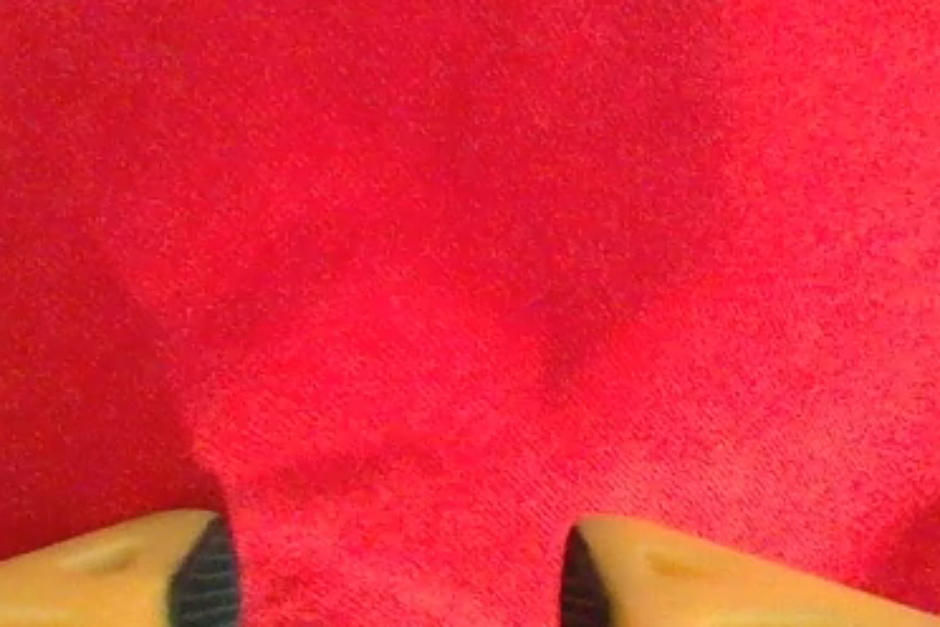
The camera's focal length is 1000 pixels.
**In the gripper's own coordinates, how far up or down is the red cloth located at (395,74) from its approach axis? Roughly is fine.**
Shift 4 centimeters up.

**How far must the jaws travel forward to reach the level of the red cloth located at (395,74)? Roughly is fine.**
It's 2 centimeters.

